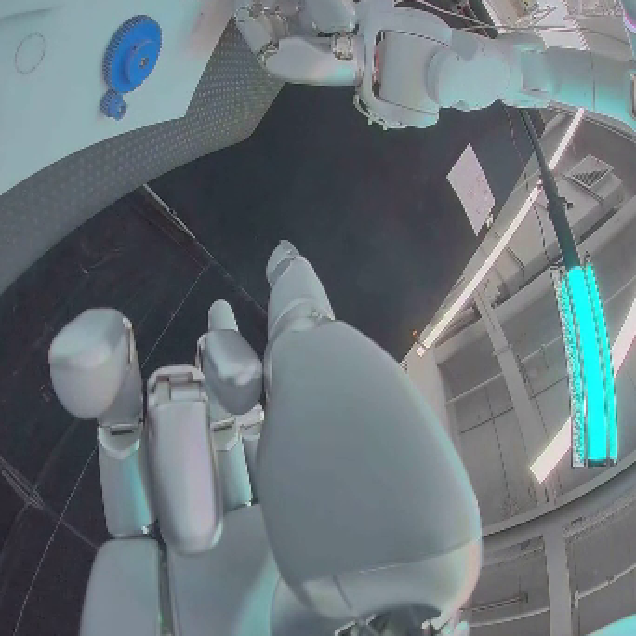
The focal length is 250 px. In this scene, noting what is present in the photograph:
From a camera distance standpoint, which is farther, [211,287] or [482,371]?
[482,371]

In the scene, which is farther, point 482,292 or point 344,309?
point 482,292

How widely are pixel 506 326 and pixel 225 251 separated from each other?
311.7 cm

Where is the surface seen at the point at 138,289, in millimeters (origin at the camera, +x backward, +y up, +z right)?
(-719, 93, -608)

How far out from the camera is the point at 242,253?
0.993 m

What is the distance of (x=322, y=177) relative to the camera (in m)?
0.964

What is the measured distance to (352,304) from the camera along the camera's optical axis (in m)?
1.153

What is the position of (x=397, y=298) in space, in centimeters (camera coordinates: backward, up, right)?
(-118.9, 7.9, 38.3)

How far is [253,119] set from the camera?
0.616 meters

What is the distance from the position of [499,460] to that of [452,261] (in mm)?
2075

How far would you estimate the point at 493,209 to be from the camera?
1.142 m

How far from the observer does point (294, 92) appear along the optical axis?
829mm

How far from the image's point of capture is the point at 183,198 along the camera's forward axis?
873 mm

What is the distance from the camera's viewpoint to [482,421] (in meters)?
2.428

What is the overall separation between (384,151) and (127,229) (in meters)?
1.039

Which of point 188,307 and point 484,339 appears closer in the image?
point 188,307

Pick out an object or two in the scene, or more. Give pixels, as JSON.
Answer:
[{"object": "gear", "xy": [134, 47]}]

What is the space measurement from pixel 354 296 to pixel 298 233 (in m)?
0.341
